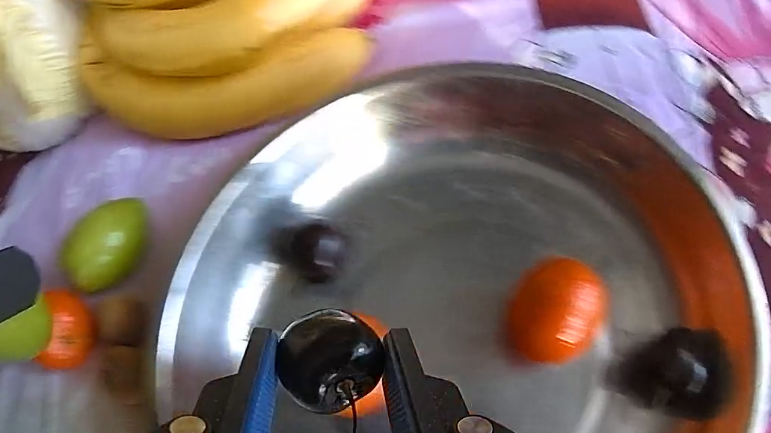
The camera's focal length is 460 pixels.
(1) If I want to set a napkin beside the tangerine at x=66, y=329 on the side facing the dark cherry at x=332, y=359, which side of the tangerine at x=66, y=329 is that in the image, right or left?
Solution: right
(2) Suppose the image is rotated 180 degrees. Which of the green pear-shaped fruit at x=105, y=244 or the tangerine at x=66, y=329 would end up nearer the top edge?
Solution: the tangerine
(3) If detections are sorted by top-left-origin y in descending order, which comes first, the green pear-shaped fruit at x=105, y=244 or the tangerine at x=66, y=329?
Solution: the tangerine
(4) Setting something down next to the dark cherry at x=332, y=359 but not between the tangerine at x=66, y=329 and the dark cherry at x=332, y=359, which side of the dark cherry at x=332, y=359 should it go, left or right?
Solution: right
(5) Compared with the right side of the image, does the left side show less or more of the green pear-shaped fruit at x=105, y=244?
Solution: more
